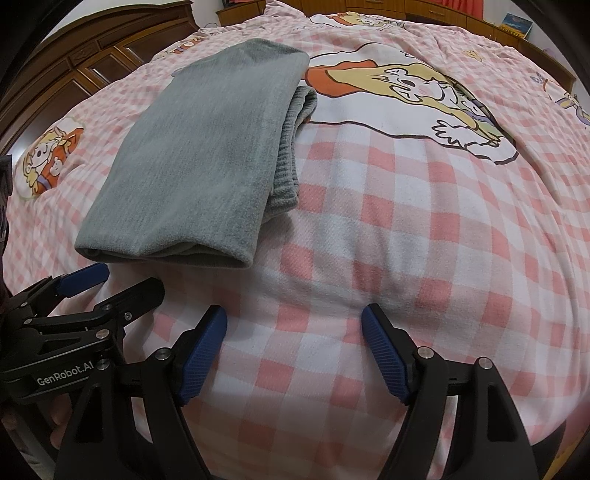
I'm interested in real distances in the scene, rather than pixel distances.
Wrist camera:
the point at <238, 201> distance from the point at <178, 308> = 7.8 centimeters
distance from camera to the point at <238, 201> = 8.1 centimeters
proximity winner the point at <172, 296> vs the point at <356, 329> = the point at <356, 329>
